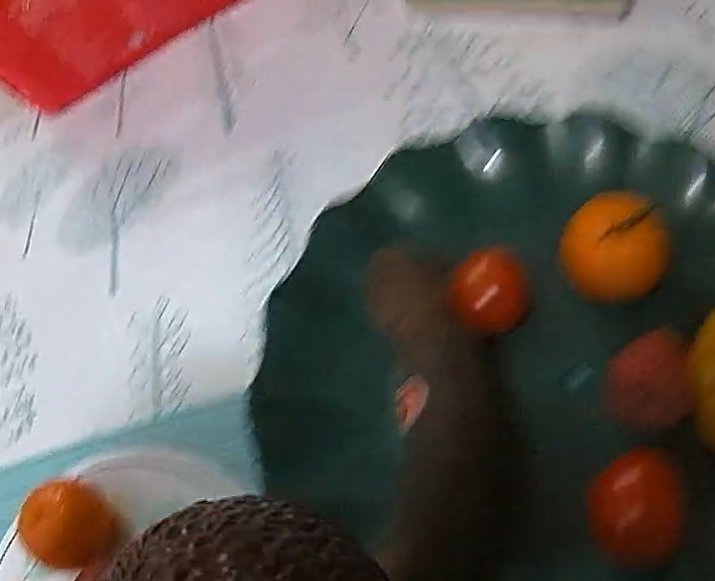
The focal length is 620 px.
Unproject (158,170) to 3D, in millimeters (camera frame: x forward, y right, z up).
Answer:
(373, -121, 81)

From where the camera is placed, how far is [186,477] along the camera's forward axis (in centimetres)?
25.1

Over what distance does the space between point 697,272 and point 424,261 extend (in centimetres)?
11.1

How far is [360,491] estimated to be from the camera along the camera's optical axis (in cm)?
21.4

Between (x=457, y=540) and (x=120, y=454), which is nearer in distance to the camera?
(x=457, y=540)

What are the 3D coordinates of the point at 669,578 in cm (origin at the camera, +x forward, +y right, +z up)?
(16.7, 10.8, -8.4)

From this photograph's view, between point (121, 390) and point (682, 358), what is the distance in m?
0.254

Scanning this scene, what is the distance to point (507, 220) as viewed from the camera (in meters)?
0.258

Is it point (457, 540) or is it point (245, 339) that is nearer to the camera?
point (457, 540)

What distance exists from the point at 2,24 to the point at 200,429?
13.74 inches

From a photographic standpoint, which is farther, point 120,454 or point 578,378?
point 120,454

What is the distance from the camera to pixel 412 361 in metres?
0.207

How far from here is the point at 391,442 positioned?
0.225 m

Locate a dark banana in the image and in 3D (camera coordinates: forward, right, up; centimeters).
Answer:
(441, 423), at (18.8, 2.7, -4.0)

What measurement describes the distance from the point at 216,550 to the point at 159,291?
25.0 cm

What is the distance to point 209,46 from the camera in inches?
17.11

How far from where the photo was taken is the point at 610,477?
0.175 meters

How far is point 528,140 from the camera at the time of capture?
0.259 m
